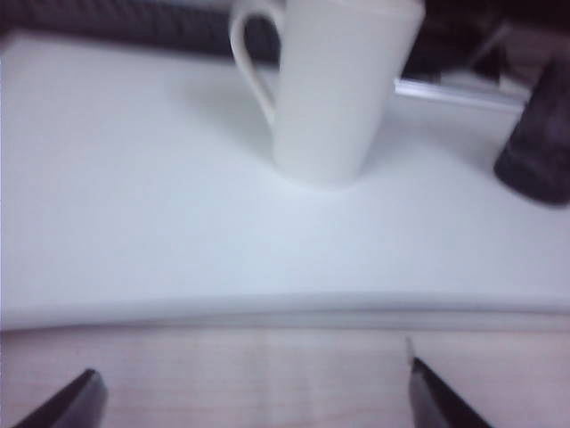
(1) Distance the end effector must still advance to come level with the white cup at <345, 48> (inches)? Roughly is fine. Digits only.
Solution: 7
(2) Operator check: the white cup at <345, 48> left or right of TCP?
Solution: right
(3) Is it an upward or downward move in the gripper's image to point at the white cup at <345, 48>?
Solution: up
